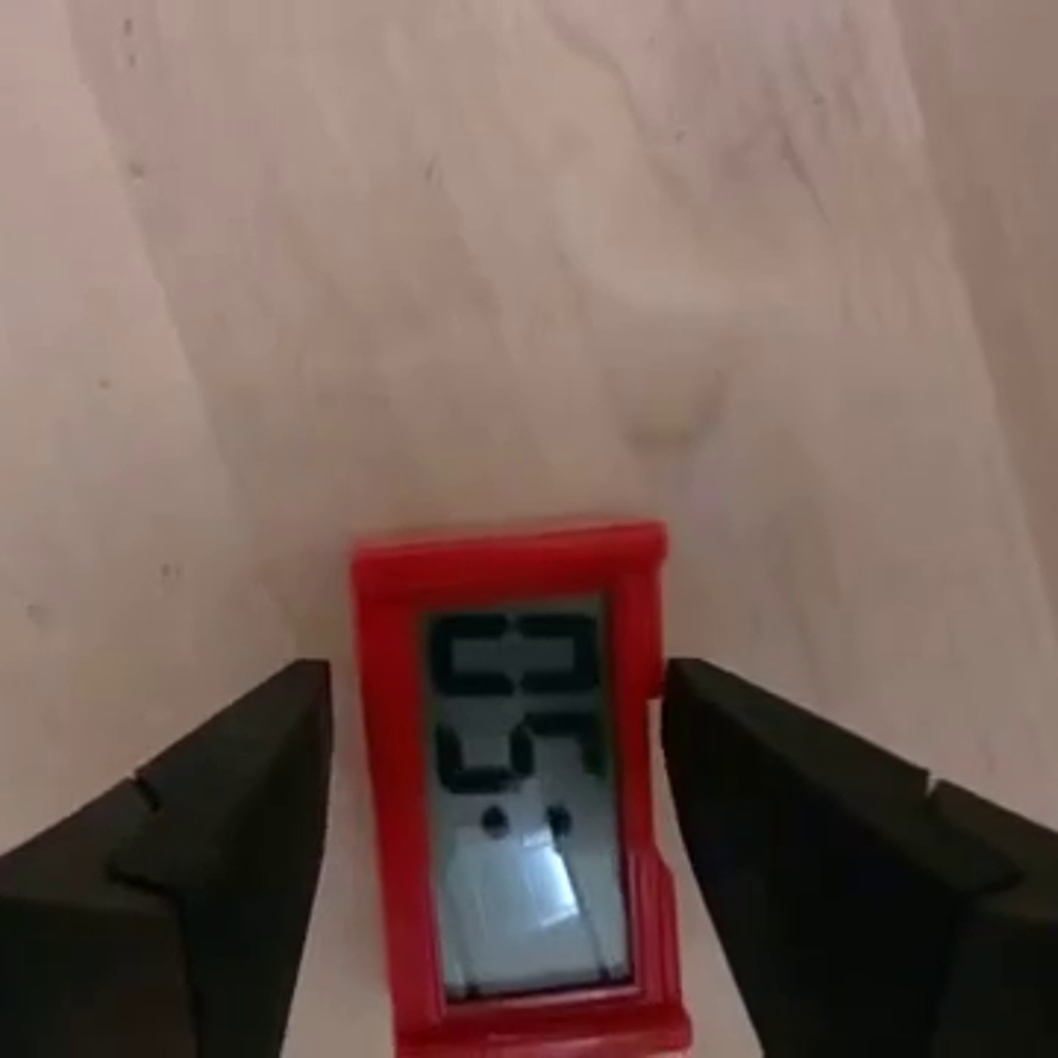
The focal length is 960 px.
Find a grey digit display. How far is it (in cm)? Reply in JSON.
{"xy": [521, 718], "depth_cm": 11.1}
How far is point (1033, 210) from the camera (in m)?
0.121
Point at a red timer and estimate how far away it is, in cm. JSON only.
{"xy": [506, 618], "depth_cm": 11.0}
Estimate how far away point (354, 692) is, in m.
0.121
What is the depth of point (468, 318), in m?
0.118
